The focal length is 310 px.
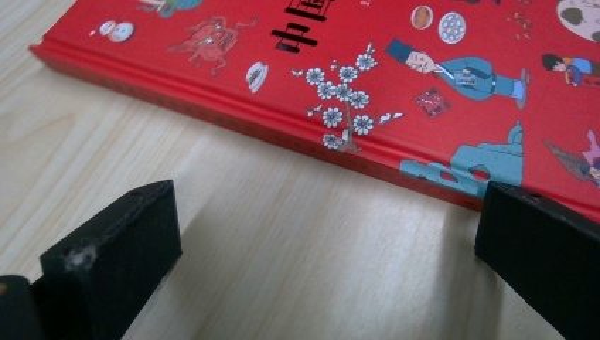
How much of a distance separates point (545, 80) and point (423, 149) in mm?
53

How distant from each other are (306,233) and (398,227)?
0.094 feet

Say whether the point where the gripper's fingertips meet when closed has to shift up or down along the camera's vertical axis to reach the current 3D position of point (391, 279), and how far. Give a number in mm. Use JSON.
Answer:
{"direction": "down", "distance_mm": 26}

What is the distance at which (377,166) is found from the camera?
97mm

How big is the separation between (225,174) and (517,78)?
0.106 metres

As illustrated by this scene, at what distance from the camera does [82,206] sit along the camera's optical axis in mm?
99

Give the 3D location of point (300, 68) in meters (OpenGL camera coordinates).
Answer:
(0.001, 0.036, -0.109)

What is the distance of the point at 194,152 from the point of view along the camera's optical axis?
10.7 cm

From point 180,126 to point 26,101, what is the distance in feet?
0.205

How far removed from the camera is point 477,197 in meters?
0.089

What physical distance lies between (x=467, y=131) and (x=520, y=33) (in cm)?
5.0

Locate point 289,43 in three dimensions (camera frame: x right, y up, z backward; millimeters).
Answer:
(-3, 47, -113)

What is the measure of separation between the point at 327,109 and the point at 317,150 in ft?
0.047

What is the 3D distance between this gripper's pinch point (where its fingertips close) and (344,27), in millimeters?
61

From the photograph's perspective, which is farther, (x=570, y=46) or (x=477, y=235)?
(x=570, y=46)

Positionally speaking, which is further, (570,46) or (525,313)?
(570,46)

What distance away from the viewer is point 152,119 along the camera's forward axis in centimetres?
11.2

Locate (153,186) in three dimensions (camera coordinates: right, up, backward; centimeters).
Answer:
(-3.6, -0.4, -7.6)

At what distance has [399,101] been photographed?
103 millimetres

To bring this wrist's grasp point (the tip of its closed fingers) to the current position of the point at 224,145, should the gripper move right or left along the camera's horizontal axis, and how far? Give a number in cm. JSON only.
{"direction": "left", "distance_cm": 3.7}

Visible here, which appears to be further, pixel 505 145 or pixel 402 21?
pixel 402 21

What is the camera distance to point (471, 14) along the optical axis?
0.117 m

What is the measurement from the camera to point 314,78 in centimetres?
10.7

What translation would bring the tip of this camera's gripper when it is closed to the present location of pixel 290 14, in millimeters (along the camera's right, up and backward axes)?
(-14, 67, -6)

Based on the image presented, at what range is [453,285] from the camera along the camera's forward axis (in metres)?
0.088
